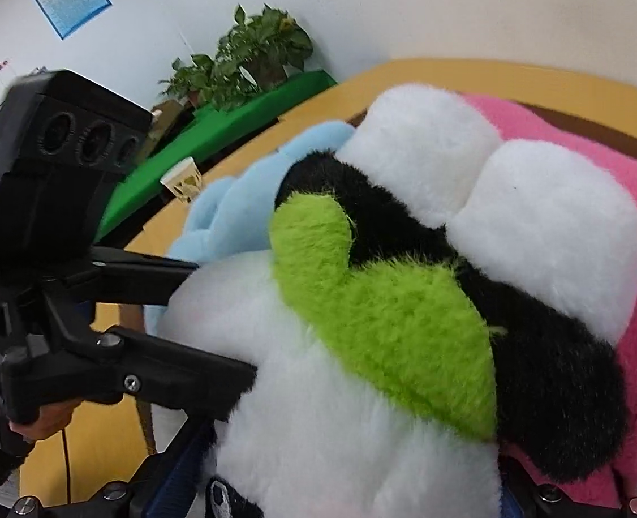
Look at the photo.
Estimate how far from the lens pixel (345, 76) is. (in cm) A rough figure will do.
It's about 107 centimeters away.
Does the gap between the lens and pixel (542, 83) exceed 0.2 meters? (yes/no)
yes
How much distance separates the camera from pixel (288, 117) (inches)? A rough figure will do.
That's 29 inches.
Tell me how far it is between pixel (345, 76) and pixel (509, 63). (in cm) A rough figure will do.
approx 62 centimeters
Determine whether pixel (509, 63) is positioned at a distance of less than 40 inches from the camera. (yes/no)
yes
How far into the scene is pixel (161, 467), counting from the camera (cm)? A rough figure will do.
That's 8 centimeters.
